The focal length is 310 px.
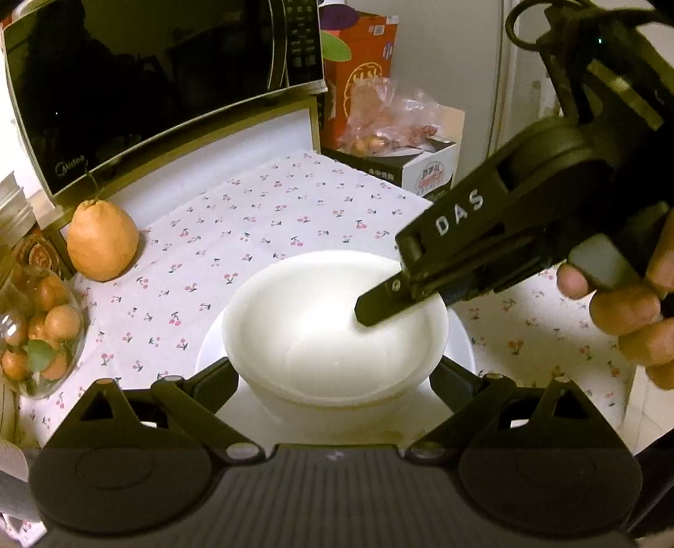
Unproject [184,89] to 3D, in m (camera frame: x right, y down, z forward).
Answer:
(-0.184, -0.240, 0.296)

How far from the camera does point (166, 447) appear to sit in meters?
0.055

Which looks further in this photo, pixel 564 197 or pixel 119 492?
pixel 564 197

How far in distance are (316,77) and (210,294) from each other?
0.382m

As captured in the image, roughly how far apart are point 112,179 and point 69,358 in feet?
0.816

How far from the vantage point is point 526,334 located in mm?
233

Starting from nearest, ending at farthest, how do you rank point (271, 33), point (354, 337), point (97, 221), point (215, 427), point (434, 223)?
1. point (215, 427)
2. point (434, 223)
3. point (354, 337)
4. point (97, 221)
5. point (271, 33)

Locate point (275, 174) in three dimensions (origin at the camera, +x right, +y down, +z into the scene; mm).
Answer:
(-90, -169, 449)

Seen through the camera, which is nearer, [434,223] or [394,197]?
[434,223]

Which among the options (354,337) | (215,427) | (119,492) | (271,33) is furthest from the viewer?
(271,33)

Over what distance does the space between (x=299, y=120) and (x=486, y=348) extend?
0.481 m

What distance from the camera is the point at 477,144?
0.691 meters

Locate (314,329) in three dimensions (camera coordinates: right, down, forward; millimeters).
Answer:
(-12, 25, 184)

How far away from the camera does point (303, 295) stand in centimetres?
18.3

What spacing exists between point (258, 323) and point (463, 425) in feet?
0.394

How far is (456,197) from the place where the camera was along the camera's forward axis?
93mm

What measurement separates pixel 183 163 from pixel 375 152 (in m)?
0.419

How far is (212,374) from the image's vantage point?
113 mm

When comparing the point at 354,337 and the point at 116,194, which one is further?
the point at 116,194

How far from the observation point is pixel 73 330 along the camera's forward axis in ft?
0.758

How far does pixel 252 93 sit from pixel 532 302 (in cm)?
42.9

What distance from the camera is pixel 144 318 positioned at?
0.266 m

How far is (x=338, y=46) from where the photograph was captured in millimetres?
449
